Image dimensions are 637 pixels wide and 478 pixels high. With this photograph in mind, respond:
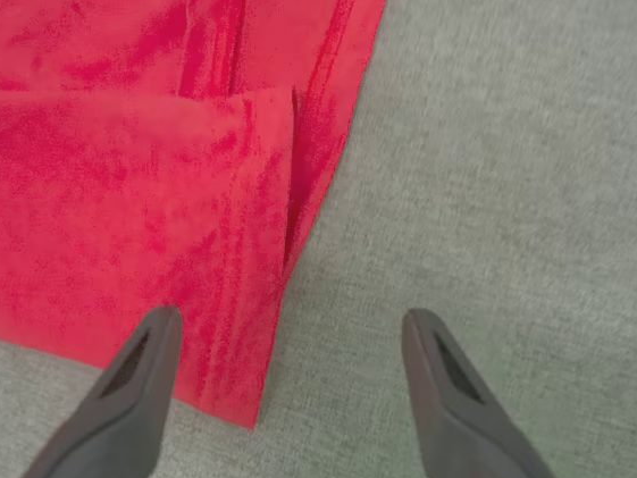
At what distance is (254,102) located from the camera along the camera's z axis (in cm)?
17.7

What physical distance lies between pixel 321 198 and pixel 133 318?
0.232 ft

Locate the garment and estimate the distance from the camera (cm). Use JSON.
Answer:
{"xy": [11, 191], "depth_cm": 18.1}

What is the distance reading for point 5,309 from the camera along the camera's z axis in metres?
0.177

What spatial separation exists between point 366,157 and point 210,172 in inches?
2.05

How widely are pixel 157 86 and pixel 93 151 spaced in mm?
36

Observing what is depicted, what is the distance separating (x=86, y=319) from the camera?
6.79 inches

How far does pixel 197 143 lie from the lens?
0.175 m

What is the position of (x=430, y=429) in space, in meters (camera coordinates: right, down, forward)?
(0.018, 0.030, 0.089)

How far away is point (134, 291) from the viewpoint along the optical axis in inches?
6.74

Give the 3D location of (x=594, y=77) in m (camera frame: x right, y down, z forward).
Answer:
(0.092, -0.054, 0.195)

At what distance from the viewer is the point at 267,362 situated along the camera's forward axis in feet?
0.550

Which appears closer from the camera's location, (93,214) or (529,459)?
(529,459)

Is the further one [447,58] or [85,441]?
[447,58]

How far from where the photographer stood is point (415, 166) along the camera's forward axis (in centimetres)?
18.7

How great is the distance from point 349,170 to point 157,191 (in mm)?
63

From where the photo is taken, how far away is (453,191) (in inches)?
7.23
